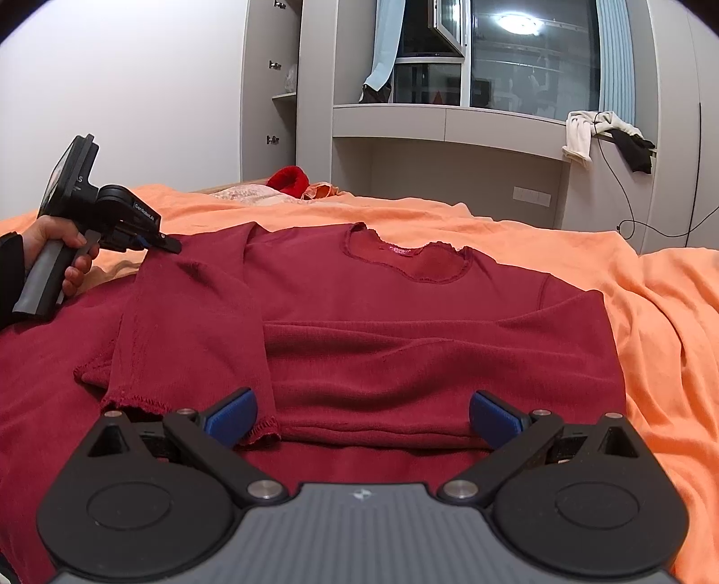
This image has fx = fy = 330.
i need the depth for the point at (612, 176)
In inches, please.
47.3 inches

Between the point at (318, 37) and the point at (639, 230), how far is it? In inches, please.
84.9 inches

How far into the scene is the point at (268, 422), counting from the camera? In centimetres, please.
14.8 centimetres

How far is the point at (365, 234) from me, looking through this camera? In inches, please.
17.6 inches

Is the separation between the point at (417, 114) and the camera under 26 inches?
no

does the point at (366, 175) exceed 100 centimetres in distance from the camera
yes

